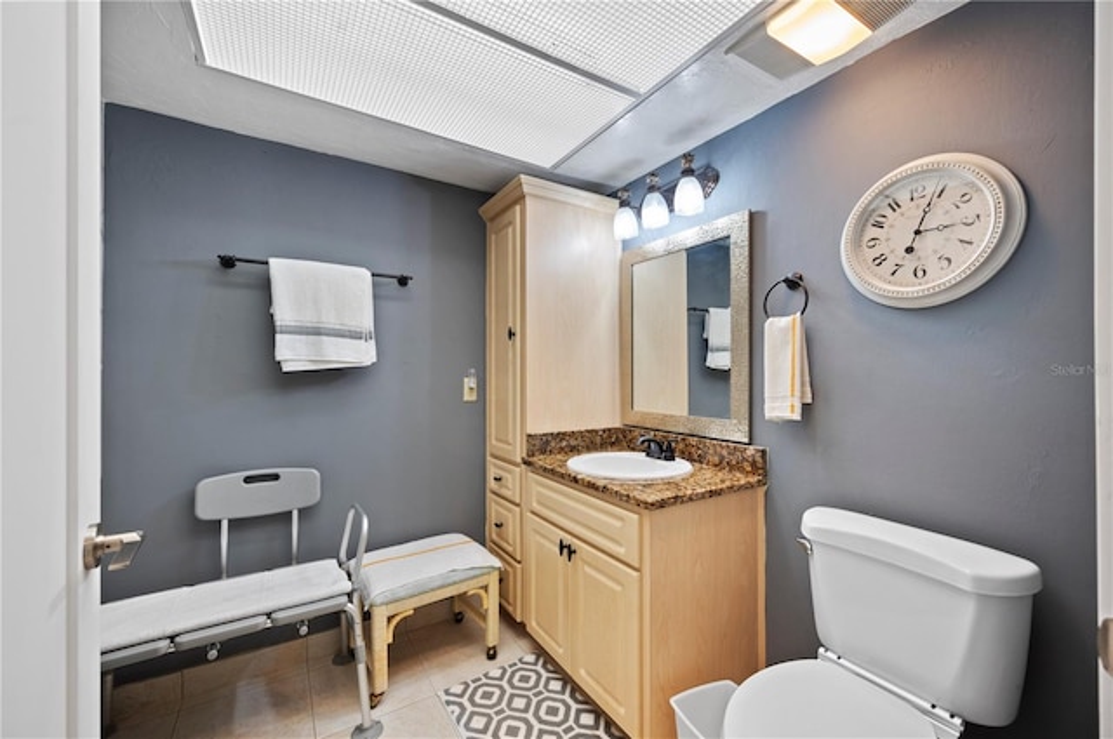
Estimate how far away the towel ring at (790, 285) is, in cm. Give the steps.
Edges: (762, 297), (809, 297)
Real size ≈ 16.0 cm
Apparent size = 809 − 762 = 47 px
Focal length ≈ 450 px
Distance = focal length × real size ÷ apparent size = 450 × 16.0 ÷ 47 = 153.2 cm
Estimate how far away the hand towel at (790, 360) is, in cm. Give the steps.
Edges: (787, 315), (787, 421)
Real size ≈ 34.7 cm
Apparent size = 421 − 315 = 106 px
Distance = focal length × real size ÷ apparent size = 450 × 34.7 ÷ 106 = 147.3 cm
